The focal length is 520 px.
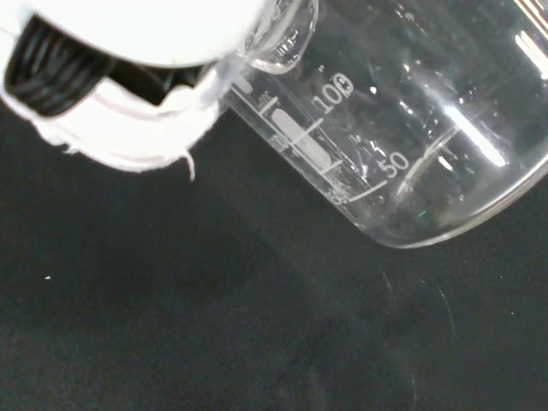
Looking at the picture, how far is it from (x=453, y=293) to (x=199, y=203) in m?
0.154

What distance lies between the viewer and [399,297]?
0.951ft

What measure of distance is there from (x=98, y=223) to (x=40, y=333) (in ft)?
0.175

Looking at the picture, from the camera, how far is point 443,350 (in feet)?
0.969

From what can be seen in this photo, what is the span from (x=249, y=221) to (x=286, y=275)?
3.4 cm

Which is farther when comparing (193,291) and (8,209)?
(193,291)

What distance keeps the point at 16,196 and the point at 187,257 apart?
8.0 cm

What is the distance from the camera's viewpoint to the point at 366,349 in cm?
28.0

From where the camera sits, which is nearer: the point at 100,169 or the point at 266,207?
the point at 100,169

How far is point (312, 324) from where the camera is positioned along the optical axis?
27.1 centimetres

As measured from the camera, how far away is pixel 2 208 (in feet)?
0.755

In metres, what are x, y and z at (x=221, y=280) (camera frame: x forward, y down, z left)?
(0.258, 0.037, 0.027)

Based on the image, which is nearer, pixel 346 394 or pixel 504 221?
pixel 346 394

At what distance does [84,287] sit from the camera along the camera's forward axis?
0.780ft

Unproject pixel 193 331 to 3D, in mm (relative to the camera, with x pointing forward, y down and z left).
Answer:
(251, 60, 40)

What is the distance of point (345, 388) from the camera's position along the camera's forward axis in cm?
27.4

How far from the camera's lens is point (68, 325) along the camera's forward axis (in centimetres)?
23.4
